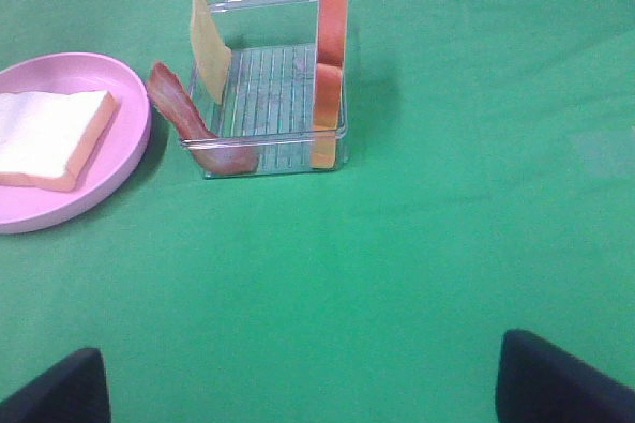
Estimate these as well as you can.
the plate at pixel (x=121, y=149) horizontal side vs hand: left
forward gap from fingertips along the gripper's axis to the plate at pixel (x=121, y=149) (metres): 0.36
